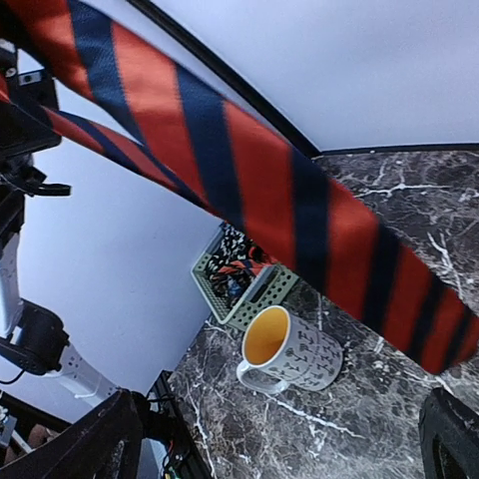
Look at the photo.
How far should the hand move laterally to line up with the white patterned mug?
left 0.9 centimeters
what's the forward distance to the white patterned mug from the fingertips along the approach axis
around 29.7 centimeters
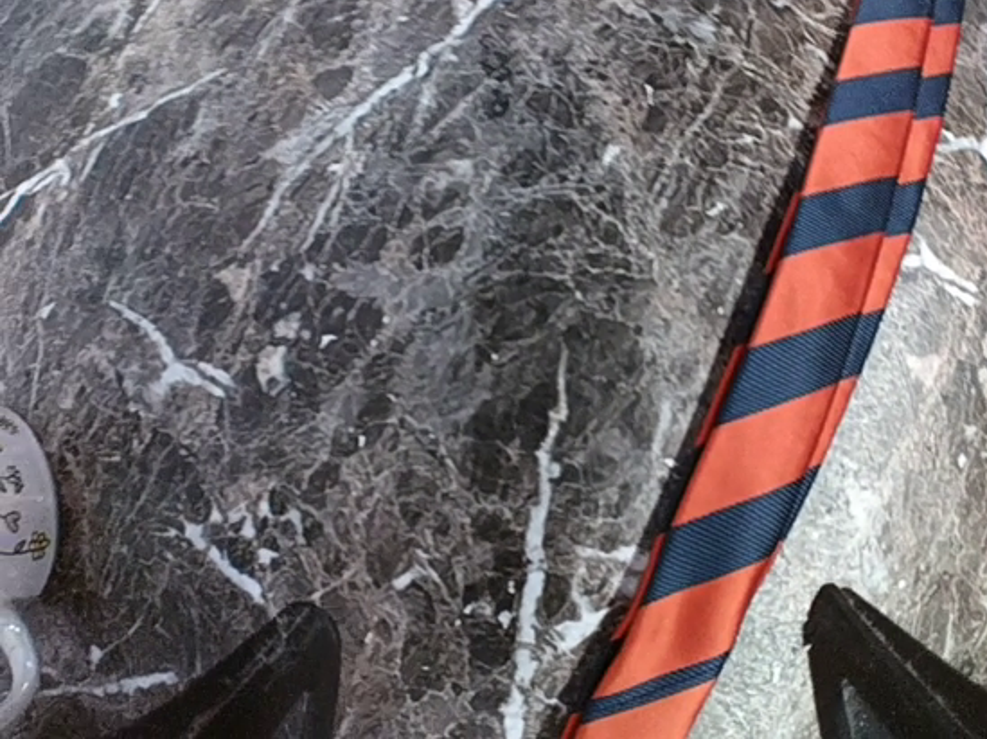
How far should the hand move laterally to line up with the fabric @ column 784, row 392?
right 6.5 centimeters
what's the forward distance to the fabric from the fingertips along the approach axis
around 8.9 centimeters
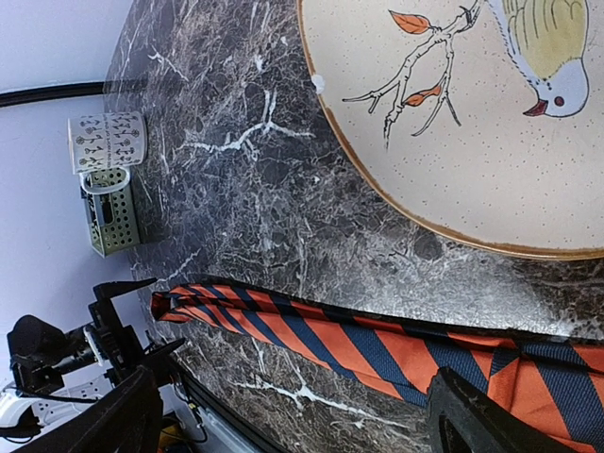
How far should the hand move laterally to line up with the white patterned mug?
left 27.0 centimeters
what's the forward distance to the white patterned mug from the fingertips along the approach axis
around 35.1 centimeters
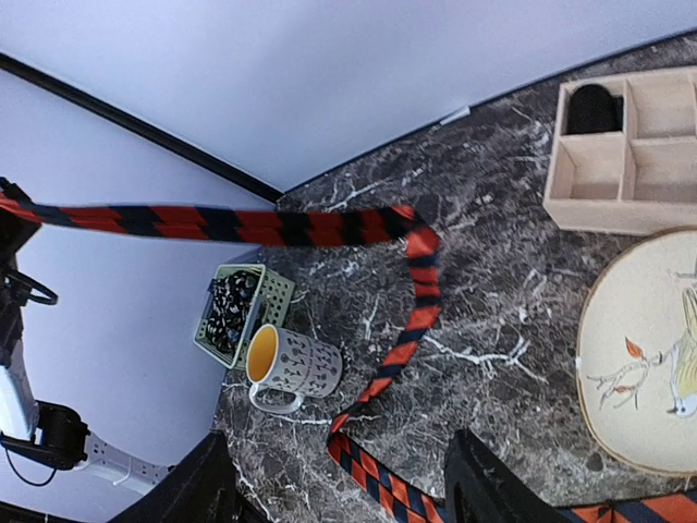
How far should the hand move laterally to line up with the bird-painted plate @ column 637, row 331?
right 25.3 centimeters
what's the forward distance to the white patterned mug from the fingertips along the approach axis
around 31.9 centimeters
